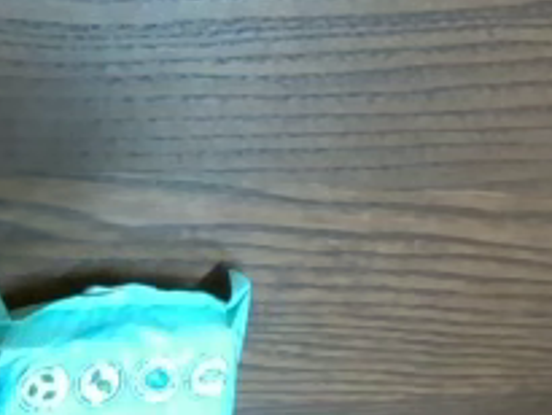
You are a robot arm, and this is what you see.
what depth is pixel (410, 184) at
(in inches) 10.7 in
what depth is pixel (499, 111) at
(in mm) 275 mm
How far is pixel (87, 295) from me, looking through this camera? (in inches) 9.1 in
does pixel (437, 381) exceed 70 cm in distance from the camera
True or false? false
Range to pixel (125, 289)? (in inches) 9.2 in
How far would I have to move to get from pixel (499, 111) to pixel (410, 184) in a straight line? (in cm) 3.6 cm
